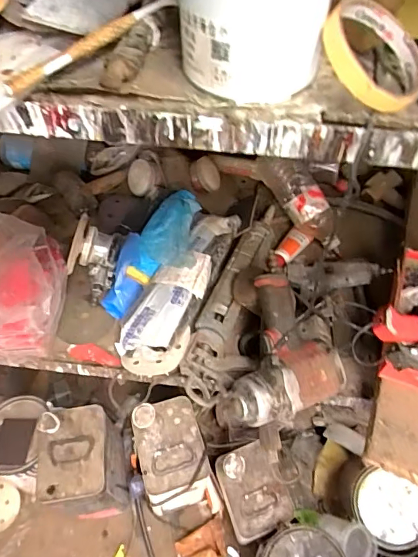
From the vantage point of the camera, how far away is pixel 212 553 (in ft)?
3.24

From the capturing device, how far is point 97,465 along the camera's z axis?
837mm

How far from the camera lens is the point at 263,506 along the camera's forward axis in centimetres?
91.7

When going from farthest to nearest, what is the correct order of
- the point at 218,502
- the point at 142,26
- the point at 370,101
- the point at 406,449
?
the point at 218,502, the point at 406,449, the point at 142,26, the point at 370,101

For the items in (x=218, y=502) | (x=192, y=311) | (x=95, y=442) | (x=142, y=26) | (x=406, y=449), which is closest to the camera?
(x=142, y=26)

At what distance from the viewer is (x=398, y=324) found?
59.4 cm

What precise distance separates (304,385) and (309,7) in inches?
17.60

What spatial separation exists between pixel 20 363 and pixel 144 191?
40.5cm

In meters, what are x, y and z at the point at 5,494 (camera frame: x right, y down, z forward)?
(-0.477, 0.505, 1.059)

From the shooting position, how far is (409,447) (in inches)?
23.21

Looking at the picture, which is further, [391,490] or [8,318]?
[391,490]

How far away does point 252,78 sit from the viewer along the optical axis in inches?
18.73

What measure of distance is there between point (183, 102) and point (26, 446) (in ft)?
2.85

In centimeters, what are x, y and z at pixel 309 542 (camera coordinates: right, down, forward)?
(18.9, 49.5, 84.5)

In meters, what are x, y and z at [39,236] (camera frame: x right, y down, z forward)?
(-0.270, -0.067, 0.693)

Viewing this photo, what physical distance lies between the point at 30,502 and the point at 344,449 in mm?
760

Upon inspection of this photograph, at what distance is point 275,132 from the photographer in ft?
1.01

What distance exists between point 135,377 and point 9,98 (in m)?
0.49

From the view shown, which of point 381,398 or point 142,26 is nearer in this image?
point 142,26

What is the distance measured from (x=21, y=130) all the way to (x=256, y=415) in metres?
0.43

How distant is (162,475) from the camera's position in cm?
83.0

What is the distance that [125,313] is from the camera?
725 mm

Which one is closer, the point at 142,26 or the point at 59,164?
the point at 142,26
